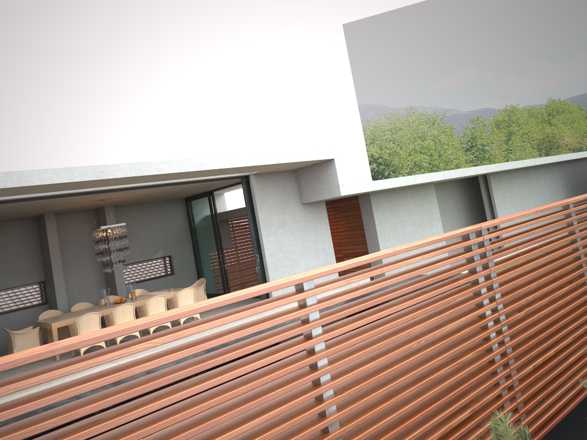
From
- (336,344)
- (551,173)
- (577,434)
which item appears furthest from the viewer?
(551,173)

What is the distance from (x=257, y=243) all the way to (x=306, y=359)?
1013 cm

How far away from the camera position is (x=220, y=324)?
2.54 meters

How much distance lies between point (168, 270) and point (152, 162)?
7.58 metres

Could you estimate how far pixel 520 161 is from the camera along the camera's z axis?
18.6 m

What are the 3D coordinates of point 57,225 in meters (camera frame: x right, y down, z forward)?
(-6.47, 0.15, 14.38)

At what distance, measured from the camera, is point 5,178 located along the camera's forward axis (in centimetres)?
794

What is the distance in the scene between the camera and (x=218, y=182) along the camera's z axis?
44.1ft

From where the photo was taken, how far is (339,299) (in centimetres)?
306

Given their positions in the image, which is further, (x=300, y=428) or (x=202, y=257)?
(x=202, y=257)

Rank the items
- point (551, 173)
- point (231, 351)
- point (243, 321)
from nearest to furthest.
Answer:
point (231, 351), point (243, 321), point (551, 173)

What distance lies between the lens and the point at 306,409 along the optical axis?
2866mm

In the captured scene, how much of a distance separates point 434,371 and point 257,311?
1564 millimetres

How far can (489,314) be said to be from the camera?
13.5 feet

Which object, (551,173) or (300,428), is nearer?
(300,428)

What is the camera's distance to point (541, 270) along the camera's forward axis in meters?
4.66

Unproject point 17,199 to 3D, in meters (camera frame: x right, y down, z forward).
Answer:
(-5.06, -0.38, 9.57)

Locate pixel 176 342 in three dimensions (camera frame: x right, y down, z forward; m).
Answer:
(-2.34, 2.44, 10.71)

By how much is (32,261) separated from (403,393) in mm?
13007

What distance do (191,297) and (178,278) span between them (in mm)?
4450

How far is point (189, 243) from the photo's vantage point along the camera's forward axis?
16909mm

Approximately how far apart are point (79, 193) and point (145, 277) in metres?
6.14

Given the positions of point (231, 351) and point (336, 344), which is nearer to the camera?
point (231, 351)
